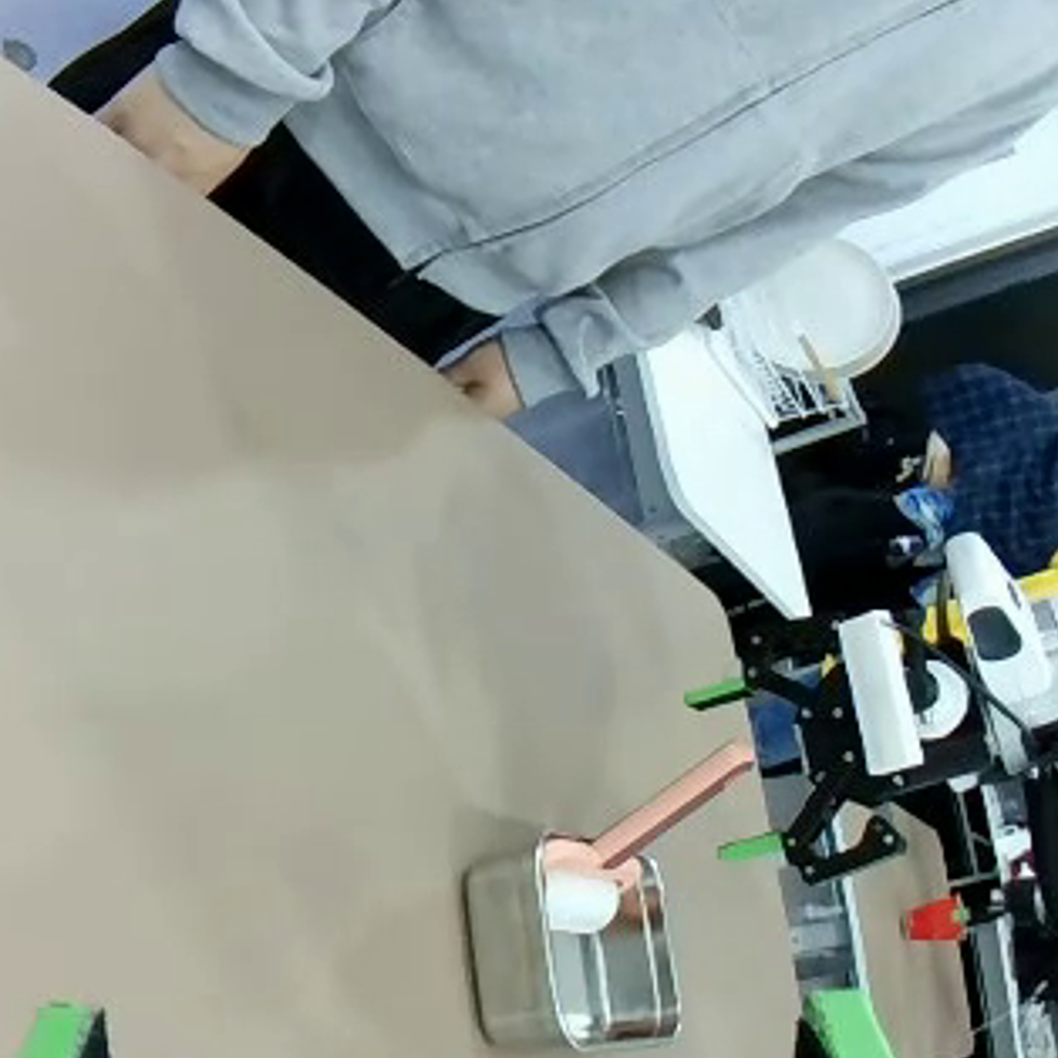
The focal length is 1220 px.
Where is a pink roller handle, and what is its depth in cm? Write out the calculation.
Pixel: (692, 790)
Endpoints: (598, 860), (749, 747)
Span in pixels = sqrt((749 - 598)^2 + (860 - 747)^2) = 189 px
True span: about 11.5 cm
Distance = focal length * true span / span in pixels = 1220 * 11.5 / 189 = 74.2 cm
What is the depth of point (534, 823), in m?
0.786
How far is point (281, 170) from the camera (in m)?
0.765
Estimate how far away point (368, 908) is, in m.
0.606
